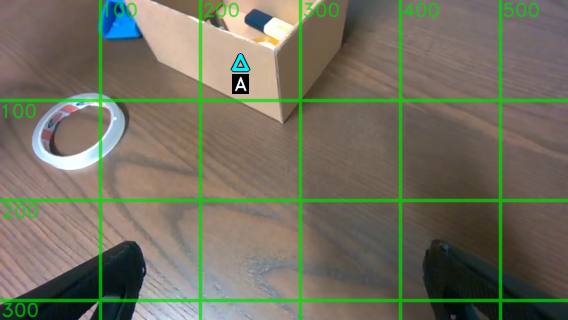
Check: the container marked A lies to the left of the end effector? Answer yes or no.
Yes

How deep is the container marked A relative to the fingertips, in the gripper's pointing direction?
204 mm in the pointing direction.

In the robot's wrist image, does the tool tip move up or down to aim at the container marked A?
Up, as the camera sees it.

